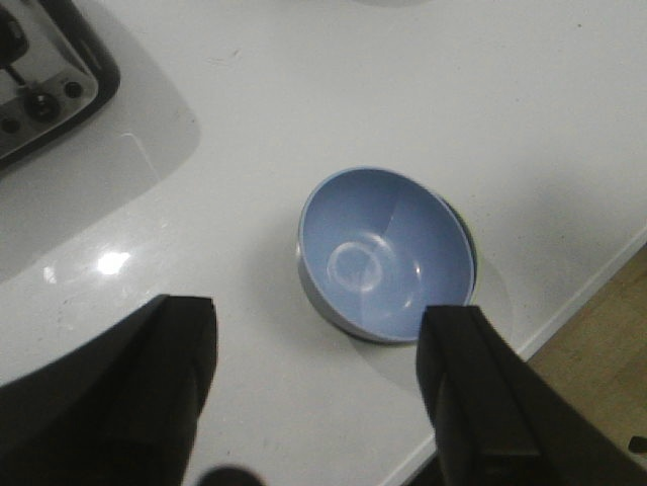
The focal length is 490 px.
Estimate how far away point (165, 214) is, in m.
0.45
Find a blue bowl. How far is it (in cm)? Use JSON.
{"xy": [387, 250], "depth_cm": 42.1}
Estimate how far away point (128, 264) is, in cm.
42.8
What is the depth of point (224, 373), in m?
0.39
